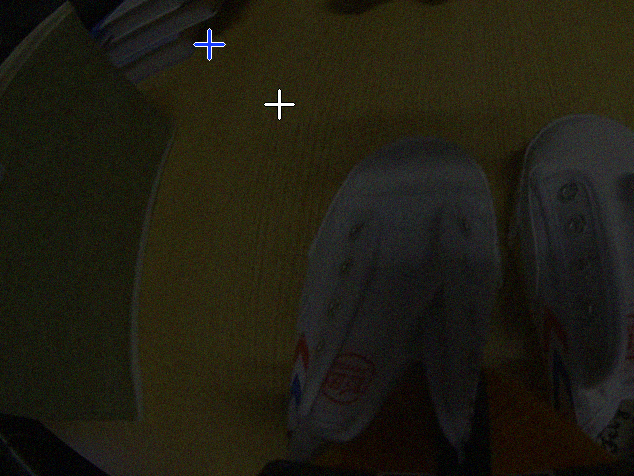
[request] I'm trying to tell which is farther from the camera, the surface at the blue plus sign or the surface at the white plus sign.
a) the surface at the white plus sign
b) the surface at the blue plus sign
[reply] b
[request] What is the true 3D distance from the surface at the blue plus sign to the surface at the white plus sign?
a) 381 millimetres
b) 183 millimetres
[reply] b
